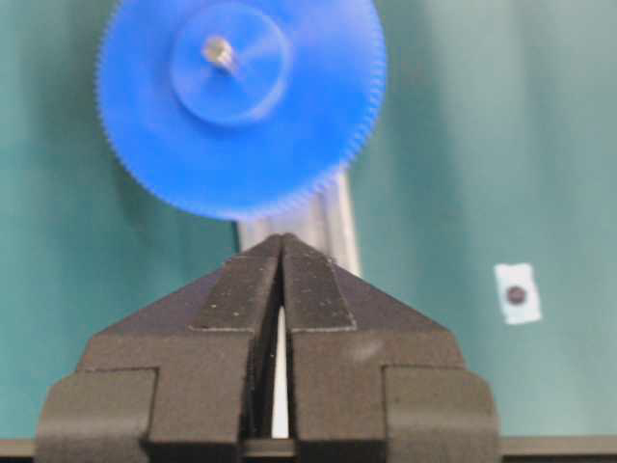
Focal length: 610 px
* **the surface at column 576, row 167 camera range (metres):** 0.305
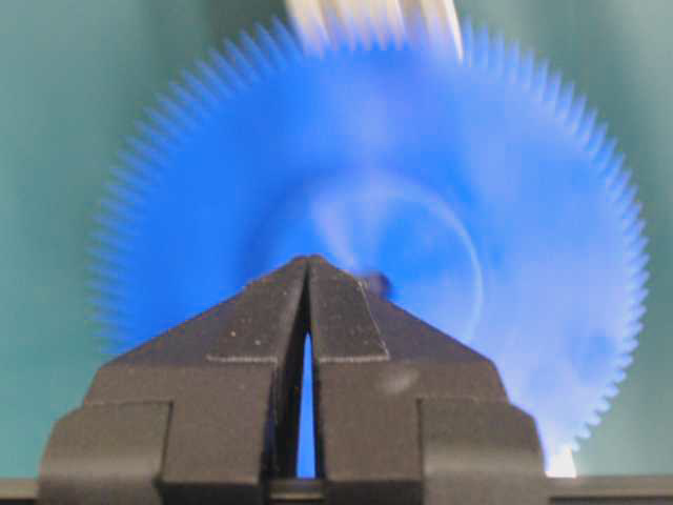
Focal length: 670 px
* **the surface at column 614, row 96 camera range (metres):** 0.224
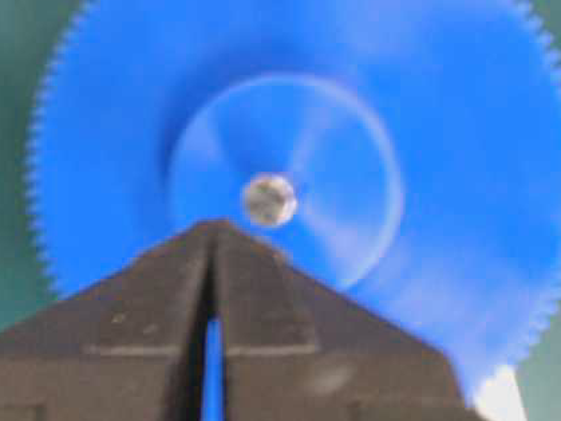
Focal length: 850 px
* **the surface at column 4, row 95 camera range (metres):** 0.269
